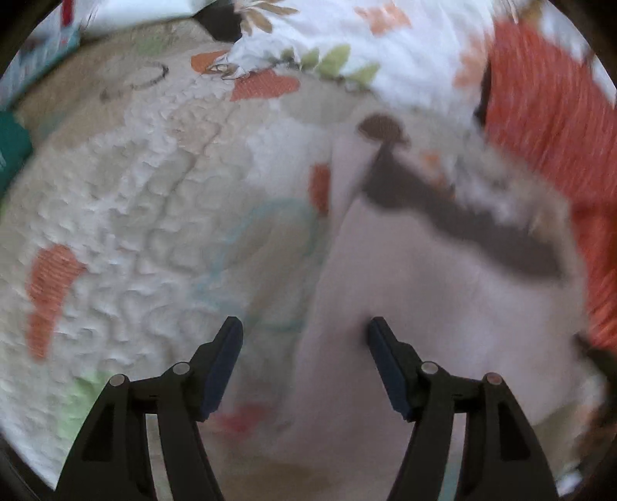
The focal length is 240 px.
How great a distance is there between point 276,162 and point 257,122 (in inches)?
2.32

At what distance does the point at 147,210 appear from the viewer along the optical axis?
0.462ft

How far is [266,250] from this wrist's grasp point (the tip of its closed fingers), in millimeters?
52

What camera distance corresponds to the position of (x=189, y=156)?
169 mm

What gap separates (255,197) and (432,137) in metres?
0.249

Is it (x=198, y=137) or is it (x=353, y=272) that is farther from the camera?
(x=198, y=137)

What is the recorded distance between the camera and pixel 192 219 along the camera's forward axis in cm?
15.0

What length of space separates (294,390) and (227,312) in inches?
2.28

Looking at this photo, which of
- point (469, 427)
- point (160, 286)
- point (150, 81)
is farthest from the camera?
point (150, 81)

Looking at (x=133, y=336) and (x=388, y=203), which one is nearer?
(x=133, y=336)

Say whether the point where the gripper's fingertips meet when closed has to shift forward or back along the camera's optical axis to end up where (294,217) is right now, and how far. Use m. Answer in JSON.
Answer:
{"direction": "forward", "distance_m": 0.038}

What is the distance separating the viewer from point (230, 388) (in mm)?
109

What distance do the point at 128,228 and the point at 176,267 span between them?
4.9 cm

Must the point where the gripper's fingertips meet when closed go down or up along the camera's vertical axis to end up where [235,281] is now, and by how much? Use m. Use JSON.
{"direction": "up", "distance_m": 0.021}

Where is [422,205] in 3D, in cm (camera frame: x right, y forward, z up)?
(9.1, 16.5, 4.0)

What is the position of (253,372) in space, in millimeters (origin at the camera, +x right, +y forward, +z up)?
(-28, 117, -62)

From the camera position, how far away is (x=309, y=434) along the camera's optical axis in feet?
0.336

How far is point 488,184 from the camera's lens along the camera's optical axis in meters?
0.237

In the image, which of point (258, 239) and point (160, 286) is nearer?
point (160, 286)

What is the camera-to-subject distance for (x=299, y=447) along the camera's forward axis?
9.9 centimetres

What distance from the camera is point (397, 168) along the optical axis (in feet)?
0.584

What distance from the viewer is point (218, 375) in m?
0.076

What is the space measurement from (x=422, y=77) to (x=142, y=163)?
35.6 cm

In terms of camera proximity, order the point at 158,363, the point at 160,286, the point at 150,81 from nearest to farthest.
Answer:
the point at 158,363, the point at 160,286, the point at 150,81

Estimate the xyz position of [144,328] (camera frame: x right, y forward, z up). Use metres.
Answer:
(-0.095, 0.111, -0.042)

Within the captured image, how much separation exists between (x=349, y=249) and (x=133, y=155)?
0.198m

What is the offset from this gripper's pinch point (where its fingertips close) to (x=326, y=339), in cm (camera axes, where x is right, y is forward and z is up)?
(1.1, -1.4, -0.7)
